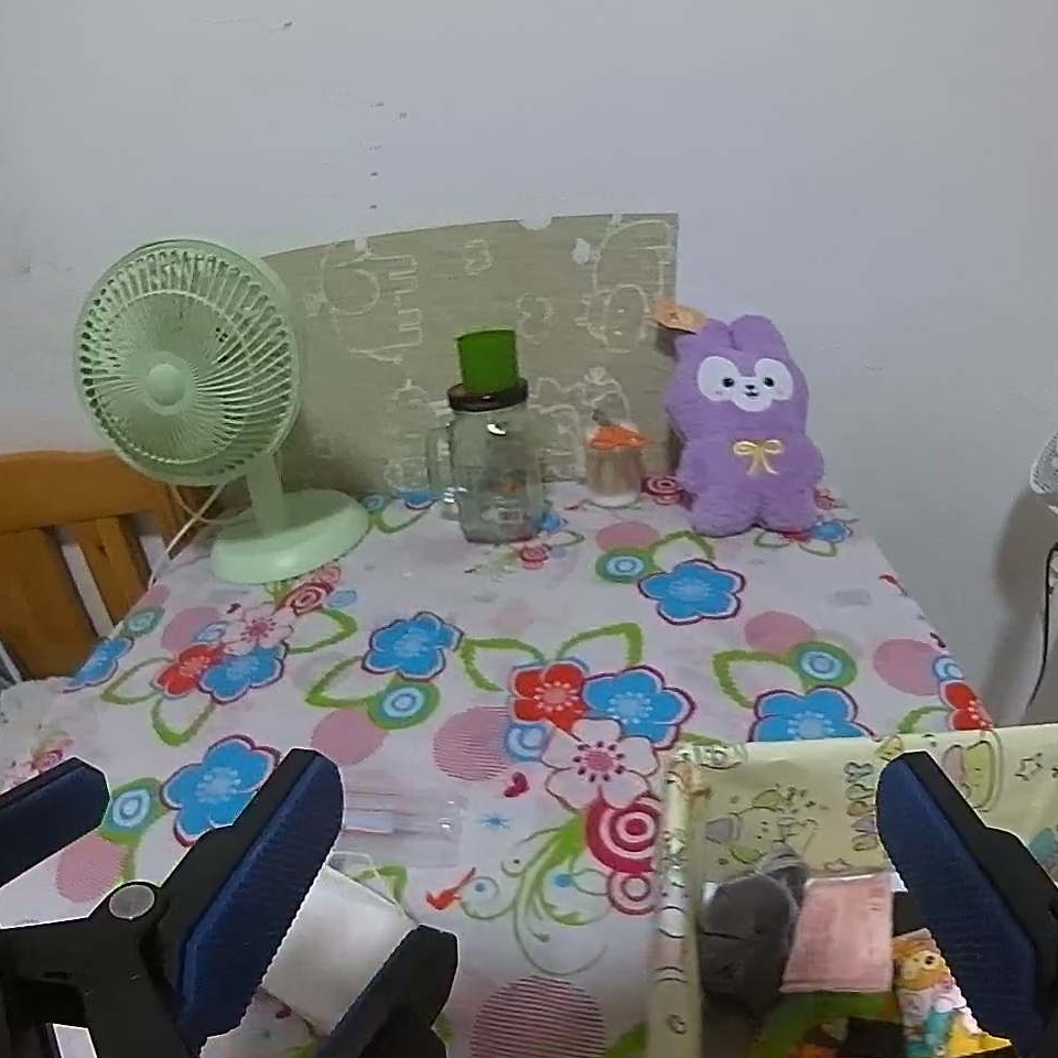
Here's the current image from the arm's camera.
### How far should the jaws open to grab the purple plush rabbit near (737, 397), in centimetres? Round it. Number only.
12

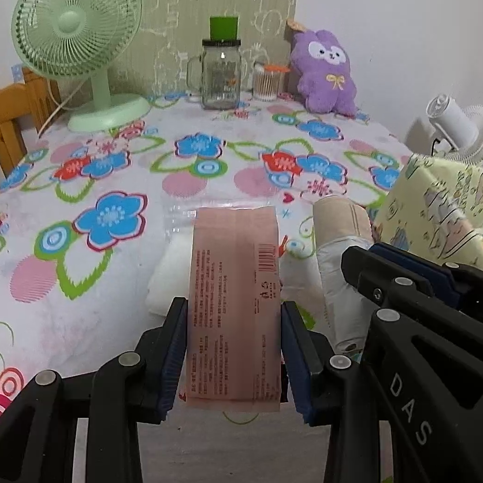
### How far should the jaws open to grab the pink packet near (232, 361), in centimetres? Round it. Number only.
4

